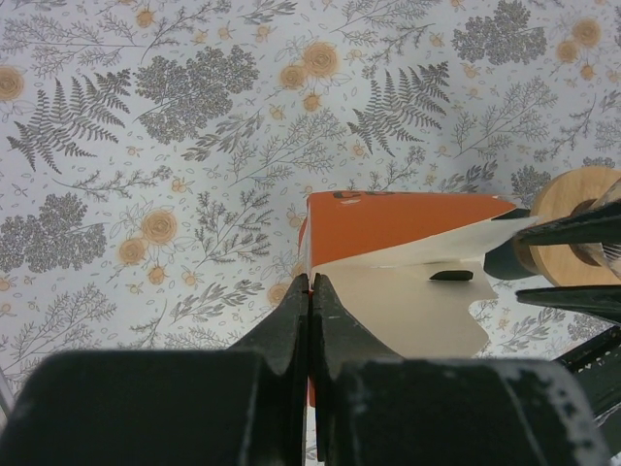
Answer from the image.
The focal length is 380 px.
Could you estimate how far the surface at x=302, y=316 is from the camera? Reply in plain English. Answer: I'd estimate 100 mm.
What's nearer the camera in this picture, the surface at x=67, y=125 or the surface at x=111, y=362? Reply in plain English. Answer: I'd say the surface at x=111, y=362.
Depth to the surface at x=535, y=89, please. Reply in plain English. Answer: Its depth is about 496 mm.
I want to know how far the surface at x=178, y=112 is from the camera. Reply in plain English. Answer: I'd estimate 447 mm.
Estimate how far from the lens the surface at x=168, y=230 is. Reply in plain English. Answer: Estimated at 439 mm.
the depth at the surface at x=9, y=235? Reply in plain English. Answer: 420 mm or so.
